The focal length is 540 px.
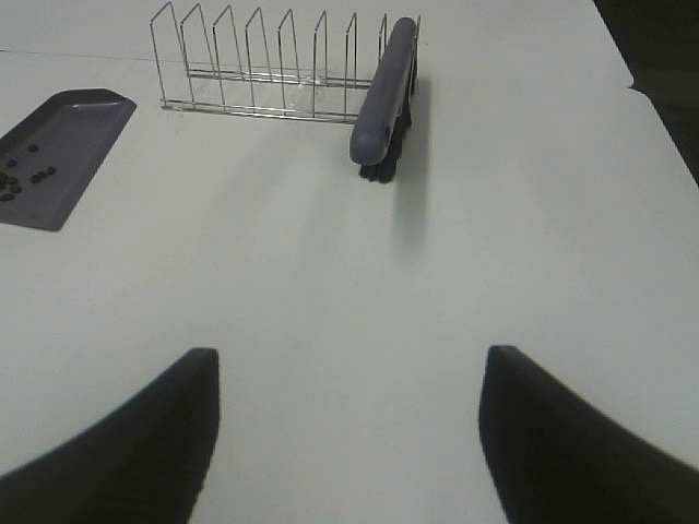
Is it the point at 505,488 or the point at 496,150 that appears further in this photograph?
the point at 496,150

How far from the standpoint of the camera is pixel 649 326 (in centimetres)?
44.4

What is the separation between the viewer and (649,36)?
7.799ft

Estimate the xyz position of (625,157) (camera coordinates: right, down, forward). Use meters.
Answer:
(0.301, -0.093, 0.602)

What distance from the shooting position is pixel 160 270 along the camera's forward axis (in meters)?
0.482

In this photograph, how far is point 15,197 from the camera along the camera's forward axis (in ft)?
1.786

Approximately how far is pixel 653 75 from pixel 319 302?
7.135ft

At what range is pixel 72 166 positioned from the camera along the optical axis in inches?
22.80

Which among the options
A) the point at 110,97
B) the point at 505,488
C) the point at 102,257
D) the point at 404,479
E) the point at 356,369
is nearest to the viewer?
the point at 505,488

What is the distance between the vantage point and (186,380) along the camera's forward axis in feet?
0.324

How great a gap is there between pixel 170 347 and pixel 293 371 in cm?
9.9

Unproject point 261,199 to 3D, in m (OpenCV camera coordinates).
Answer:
(-0.089, -0.044, 0.549)

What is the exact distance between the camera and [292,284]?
0.472m

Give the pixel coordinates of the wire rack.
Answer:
(262, 67)

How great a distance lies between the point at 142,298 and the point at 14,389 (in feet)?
0.358

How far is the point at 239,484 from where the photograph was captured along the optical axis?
35.7 centimetres

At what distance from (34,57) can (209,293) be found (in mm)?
507

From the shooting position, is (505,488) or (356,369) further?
(356,369)
